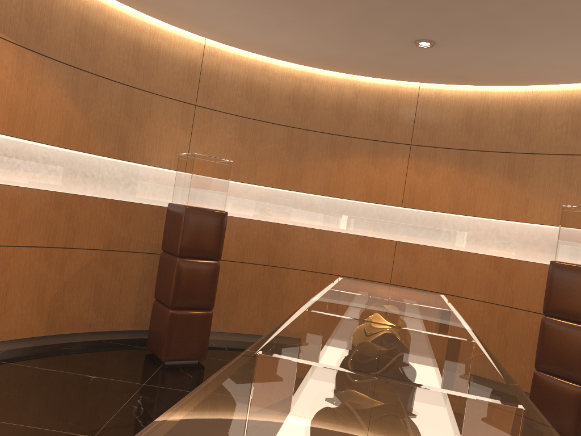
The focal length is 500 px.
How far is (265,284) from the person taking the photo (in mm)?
5954

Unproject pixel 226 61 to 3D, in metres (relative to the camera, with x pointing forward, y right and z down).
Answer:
(5.66, -0.72, -1.77)

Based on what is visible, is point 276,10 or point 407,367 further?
point 276,10

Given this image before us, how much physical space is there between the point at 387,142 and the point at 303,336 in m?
4.99

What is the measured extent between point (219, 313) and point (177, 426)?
17.2ft

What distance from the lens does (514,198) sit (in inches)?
215

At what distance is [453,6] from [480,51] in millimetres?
967

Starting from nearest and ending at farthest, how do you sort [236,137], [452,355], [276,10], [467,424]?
1. [467,424]
2. [452,355]
3. [276,10]
4. [236,137]

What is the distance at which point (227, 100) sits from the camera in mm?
5701

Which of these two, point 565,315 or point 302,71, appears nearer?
point 565,315

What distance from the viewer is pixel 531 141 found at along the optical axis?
542cm

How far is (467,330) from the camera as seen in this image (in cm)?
178

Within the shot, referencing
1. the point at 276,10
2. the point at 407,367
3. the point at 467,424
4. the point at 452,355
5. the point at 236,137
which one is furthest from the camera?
the point at 236,137

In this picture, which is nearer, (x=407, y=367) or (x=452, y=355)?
(x=407, y=367)

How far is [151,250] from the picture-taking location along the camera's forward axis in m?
5.38

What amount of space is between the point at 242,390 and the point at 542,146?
5390mm

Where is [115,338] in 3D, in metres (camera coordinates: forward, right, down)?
(5.28, -1.84, 1.26)

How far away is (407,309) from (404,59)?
3.76m

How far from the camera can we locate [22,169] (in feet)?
14.2

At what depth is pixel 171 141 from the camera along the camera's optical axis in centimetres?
540

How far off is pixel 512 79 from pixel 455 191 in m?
1.33

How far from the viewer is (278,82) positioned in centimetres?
591

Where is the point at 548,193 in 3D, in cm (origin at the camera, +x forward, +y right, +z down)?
(527, 270, -26)
